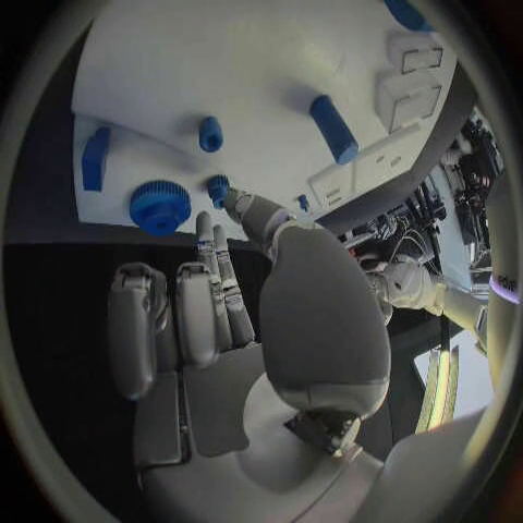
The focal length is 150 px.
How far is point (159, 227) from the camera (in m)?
0.125
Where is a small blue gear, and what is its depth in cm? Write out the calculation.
Location: (218, 189)
Endpoints: (209, 196), (229, 186)
Size in pixels = sqrt((229 - 209)**2 + (196 - 186)**2) = 22 px
Real size ~ 1.9 cm
Distance from the camera = focal length * real size / size in pixels = 150 * 1.9 / 22 = 13.0 cm
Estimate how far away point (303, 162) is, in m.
0.136
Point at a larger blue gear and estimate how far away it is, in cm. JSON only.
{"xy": [159, 206], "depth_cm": 10.9}
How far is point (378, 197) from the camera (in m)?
0.302
